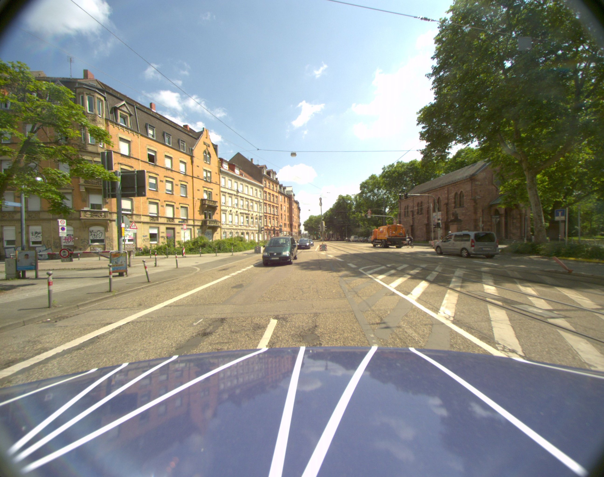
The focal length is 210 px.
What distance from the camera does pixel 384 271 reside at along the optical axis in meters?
10.6

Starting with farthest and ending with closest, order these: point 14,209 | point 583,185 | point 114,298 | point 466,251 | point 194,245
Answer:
1. point 583,185
2. point 194,245
3. point 466,251
4. point 14,209
5. point 114,298

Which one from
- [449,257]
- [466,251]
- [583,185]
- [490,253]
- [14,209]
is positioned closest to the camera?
[14,209]

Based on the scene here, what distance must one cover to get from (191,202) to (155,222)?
676 cm

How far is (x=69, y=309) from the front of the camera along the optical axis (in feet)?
18.2

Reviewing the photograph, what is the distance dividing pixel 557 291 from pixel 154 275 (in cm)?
1579

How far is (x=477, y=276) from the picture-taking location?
8.92m

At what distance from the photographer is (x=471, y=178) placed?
29.9 metres

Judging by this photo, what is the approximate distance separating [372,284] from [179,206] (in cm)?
3198

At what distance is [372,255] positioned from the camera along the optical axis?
1955 centimetres

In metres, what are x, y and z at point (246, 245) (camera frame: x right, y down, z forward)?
(-8.18, 0.61, 30.75)

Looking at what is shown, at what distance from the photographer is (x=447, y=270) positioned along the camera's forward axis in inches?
405

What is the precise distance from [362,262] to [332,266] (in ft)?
8.69

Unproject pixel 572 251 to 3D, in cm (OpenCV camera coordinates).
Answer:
(1665, 68, 1313)

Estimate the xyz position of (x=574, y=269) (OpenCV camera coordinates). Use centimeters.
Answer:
(1320, 141, 1033)

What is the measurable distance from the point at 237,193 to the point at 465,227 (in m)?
40.4

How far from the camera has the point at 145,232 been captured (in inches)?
1055

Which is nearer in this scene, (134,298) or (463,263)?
(134,298)

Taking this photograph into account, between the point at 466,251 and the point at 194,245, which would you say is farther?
the point at 194,245

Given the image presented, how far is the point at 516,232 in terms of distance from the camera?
30.5m

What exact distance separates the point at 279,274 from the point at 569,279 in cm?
1106

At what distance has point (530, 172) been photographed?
15805 millimetres

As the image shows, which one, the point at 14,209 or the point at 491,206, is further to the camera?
the point at 491,206
